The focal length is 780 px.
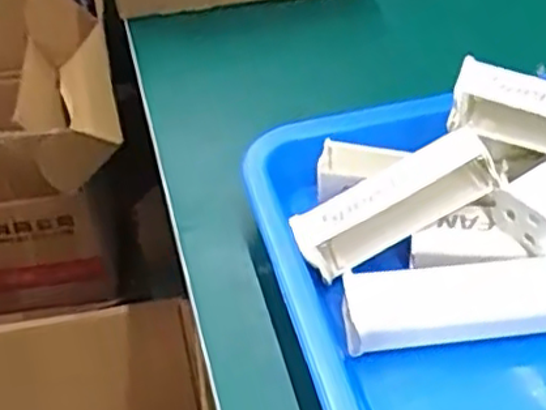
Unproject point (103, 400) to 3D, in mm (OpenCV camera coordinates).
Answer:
(-195, 228, 952)

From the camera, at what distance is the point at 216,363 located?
89.4 centimetres

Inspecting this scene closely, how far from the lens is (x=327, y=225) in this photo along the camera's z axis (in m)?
0.384

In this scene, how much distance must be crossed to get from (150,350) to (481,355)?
1.947ft

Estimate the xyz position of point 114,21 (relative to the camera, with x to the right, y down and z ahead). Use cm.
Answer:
(-12.2, -14.3, 63.0)

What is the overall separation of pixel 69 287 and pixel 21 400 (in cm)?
15.5

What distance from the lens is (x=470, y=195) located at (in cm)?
37.5

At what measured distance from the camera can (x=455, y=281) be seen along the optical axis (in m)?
0.363

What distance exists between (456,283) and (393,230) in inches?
1.56

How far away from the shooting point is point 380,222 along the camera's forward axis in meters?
0.371

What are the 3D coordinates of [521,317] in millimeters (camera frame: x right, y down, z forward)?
(114, 52, 349)

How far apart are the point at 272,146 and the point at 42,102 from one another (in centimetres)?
47.3

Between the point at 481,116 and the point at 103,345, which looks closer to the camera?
the point at 481,116

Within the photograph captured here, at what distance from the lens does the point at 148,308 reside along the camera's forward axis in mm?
838

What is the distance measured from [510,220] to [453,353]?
7.0 cm

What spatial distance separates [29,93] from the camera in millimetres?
831

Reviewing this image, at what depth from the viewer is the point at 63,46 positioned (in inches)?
33.58

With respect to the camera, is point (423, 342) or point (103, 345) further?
point (103, 345)

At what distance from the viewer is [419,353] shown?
1.175 feet

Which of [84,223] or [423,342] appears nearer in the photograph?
[423,342]

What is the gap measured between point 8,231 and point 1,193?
4.7cm
